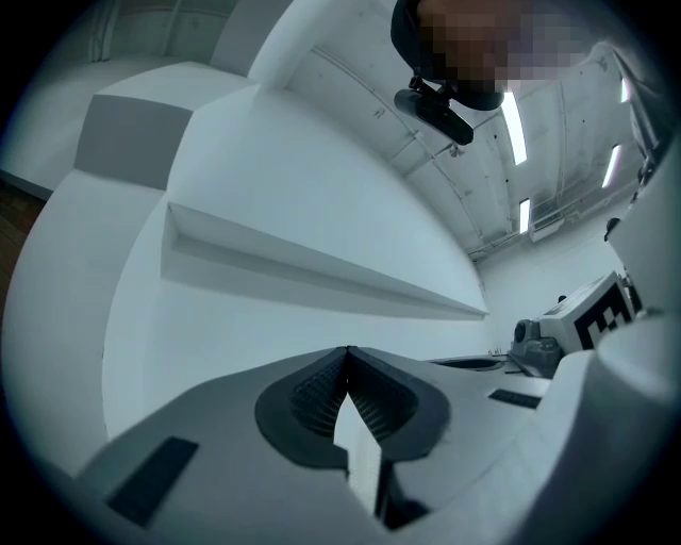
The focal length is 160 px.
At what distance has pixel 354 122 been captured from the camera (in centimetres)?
126.6

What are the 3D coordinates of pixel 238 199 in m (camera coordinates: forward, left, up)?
(0.374, 0.281, 0.190)

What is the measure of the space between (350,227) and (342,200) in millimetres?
146

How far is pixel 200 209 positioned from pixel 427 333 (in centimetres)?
132.1

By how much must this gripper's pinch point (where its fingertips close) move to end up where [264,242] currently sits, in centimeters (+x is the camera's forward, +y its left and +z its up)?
(32.2, 23.1, 13.1)

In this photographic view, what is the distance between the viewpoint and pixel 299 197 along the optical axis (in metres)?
0.520

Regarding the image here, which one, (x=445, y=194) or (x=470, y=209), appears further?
(x=470, y=209)

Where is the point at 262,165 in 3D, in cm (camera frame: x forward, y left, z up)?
(46.6, 27.6, 35.9)

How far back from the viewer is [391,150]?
1512 millimetres

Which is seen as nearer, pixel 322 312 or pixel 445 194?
pixel 322 312

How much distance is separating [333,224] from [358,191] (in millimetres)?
371

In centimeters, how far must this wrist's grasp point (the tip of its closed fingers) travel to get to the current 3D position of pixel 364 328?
61.4

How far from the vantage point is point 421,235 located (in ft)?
4.025

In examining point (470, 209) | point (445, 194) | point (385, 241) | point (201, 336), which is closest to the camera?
point (201, 336)

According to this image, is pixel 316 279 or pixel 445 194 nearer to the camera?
pixel 316 279

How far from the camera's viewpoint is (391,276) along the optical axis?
0.687 meters

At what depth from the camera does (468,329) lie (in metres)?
1.771

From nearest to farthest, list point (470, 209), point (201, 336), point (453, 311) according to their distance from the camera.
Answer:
1. point (201, 336)
2. point (453, 311)
3. point (470, 209)

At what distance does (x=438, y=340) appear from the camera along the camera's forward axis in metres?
1.096

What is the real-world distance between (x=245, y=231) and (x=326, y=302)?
377 mm

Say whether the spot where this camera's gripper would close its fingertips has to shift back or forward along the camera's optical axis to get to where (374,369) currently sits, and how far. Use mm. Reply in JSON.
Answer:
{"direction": "back", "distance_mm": 38}

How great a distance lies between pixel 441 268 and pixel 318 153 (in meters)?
1.255

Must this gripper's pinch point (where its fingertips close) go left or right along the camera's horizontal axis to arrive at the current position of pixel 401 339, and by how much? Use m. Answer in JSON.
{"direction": "right", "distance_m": 0.319}

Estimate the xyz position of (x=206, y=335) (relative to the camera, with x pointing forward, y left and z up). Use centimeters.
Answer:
(33.3, 35.8, -17.7)

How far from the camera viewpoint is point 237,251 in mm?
465

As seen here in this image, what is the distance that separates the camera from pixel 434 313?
1.195 meters

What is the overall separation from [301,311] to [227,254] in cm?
30.6
